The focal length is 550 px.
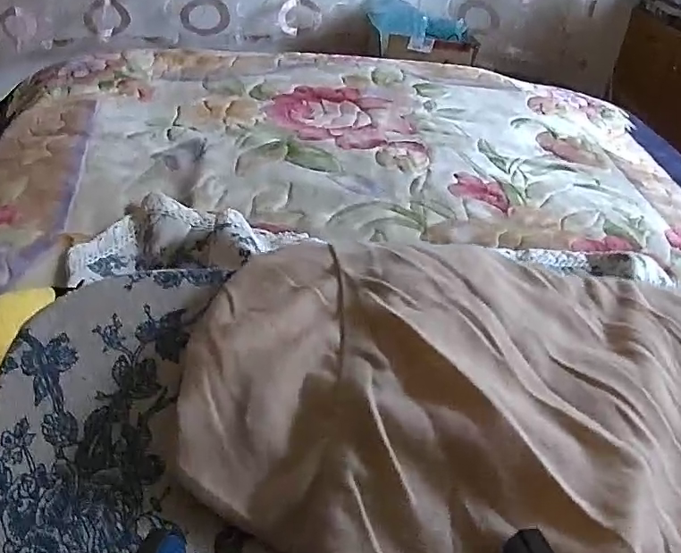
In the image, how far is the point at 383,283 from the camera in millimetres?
178

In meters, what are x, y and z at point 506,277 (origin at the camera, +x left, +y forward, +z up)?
(-0.061, 0.198, 0.001)

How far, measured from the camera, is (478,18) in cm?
177.3

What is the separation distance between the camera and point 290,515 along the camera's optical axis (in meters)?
0.12

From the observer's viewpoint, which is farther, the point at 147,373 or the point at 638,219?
the point at 638,219

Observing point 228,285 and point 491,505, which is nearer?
point 491,505

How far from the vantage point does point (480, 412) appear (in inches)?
5.40

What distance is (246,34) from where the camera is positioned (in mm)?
1723

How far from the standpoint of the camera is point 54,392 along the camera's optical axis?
14.8 cm

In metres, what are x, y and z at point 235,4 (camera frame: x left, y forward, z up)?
(0.336, 1.651, 0.921)

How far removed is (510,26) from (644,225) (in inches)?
50.48

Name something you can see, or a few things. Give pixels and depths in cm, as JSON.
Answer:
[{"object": "floral quilt", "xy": [358, 151], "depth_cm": 83.9}, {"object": "beige garment", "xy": [582, 410], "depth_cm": 15.1}]

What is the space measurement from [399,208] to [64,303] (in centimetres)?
57.0

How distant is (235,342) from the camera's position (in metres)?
0.16

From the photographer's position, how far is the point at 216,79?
1048 millimetres

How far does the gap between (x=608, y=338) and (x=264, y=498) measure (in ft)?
0.44

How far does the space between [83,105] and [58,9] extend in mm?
1023

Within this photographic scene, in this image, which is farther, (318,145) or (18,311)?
(318,145)
